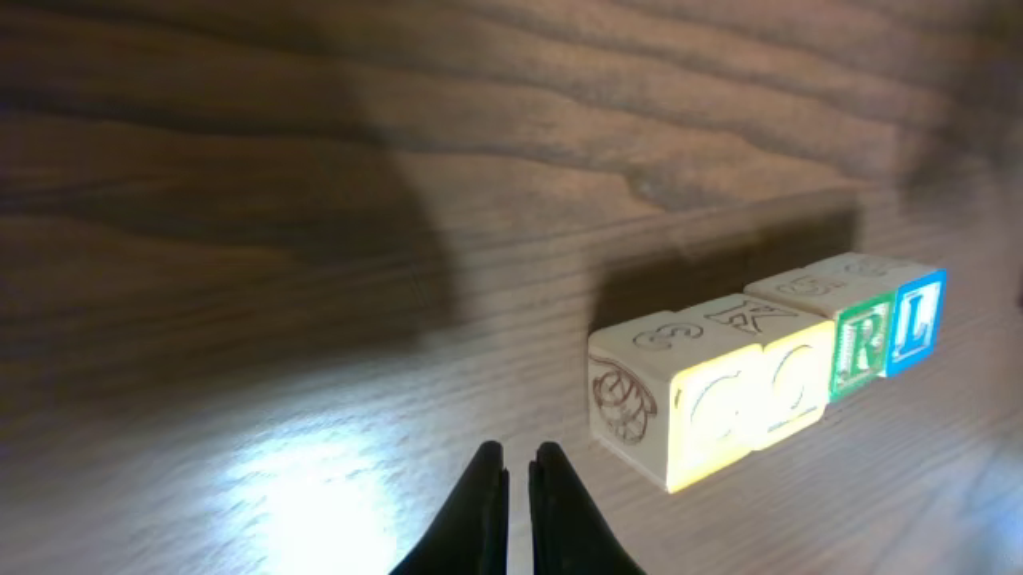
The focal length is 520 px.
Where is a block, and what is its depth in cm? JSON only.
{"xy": [851, 302], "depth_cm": 14.3}
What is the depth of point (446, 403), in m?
0.119
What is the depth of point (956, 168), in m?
0.216
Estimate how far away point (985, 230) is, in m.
0.245
